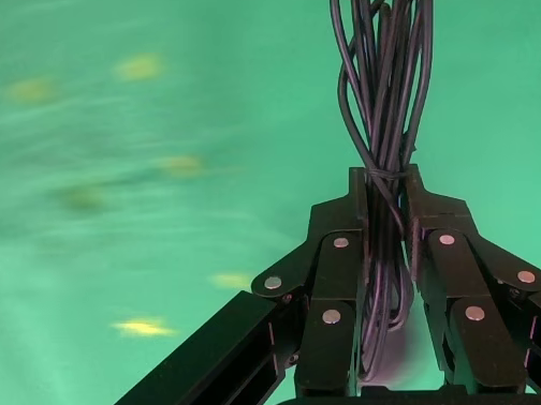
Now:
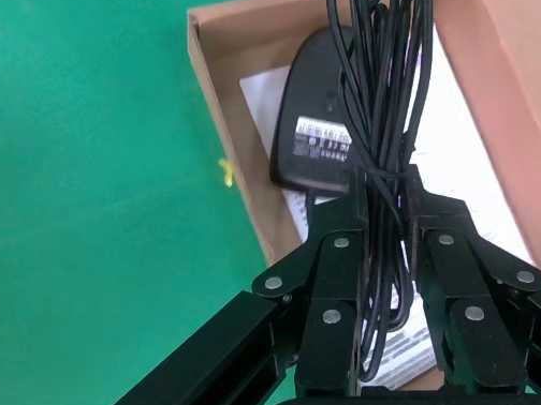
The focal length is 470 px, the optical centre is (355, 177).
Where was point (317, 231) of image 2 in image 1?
on the gripper
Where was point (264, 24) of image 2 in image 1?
out of view
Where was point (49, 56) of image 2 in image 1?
out of view
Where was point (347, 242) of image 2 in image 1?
on the gripper
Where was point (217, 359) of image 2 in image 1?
on the gripper
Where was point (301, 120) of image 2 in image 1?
out of view
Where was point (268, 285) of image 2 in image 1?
on the gripper
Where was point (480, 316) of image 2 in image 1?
on the gripper
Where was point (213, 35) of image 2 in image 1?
out of view
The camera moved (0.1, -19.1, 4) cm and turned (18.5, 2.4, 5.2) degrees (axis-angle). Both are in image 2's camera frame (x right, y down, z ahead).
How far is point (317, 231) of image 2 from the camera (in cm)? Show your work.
Match in image 1: it moves with the camera, so can't triangulate
Depth ≈ 12.1 cm
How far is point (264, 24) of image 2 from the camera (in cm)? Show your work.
Match in image 1: out of view, so can't triangulate
Depth ≈ 26.5 cm
